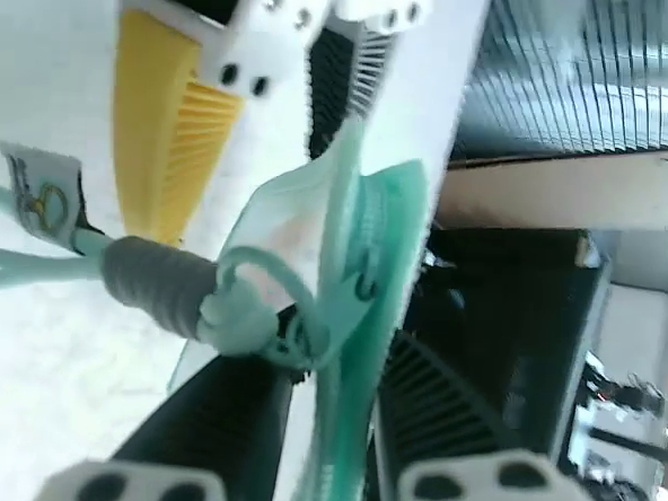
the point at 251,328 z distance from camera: 10.7 cm
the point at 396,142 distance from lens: 56.3 cm
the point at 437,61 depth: 61.6 cm
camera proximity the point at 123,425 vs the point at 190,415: the point at 190,415
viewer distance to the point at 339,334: 10.7 cm
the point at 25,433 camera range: 27.8 cm
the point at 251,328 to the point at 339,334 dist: 1.9 cm
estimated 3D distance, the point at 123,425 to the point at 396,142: 38.7 cm
